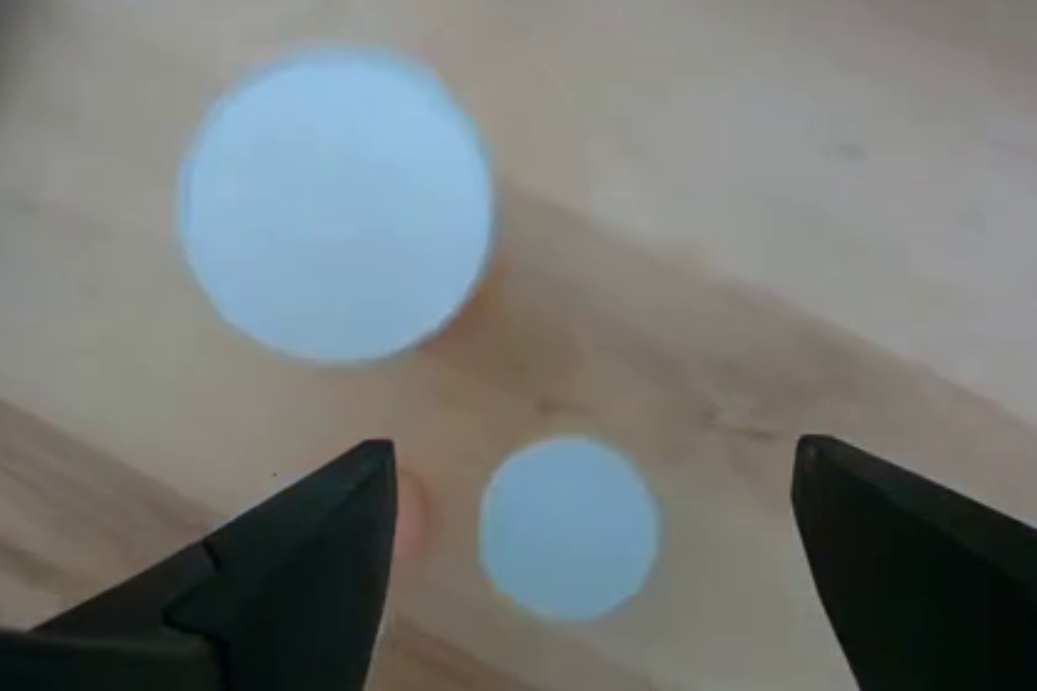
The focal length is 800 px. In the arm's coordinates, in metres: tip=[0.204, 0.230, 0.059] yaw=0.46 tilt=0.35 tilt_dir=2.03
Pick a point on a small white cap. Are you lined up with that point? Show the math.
Small white cap: pixel (566, 529)
Where the gripper would land: (590, 466)
Error right in the image ≈ -0.003 m
Error up in the image ≈ -0.009 m
Image right, in the arm's axes = (cos(yaw), sin(yaw)) = (cos(0.46), sin(0.46)) = (0.896, 0.444)
Image up, in the arm's axes = (-sin(yaw), cos(yaw)) = (-0.444, 0.896)
Move = error right × image right + error up × image up = -0.003 × (0.896, 0.444) + (-0.009) × (-0.444, 0.896) = (0.001, -0.009) m
Goal = tip + move = (0.204, 0.230) + (0.001, -0.009) = (0.205, 0.221) m
Length of the move = √(0.001² + (-0.009)²) = 0.009 m
Lined up (within 0.02 m)? 0.009 < 0.02, so yes
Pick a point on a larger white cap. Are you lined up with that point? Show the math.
Larger white cap: pixel (332, 206)
Where the gripper would land: (590, 466)
Error right in the image ≈ -0.036 m
Error up in the image ≈ 0.038 m
Image right, in the arm's axes = (cos(yaw), sin(yaw)) = (cos(0.46), sin(0.46)) = (0.896, 0.444)
Image up, in the arm's axes = (-sin(yaw), cos(yaw)) = (-0.444, 0.896)
Move = error right × image right + error up × image up = -0.036 × (0.896, 0.444) + 0.038 × (-0.444, 0.896) = (-0.049, 0.018) m
Goal = tip + move = (0.204, 0.230) + (-0.049, 0.018) = (0.155, 0.248) m
Length of the move = √((-0.049)² + 0.018²) = 0.052 m
Lined up (within 0.02 m)? 0.052 ≥ 0.02, so no
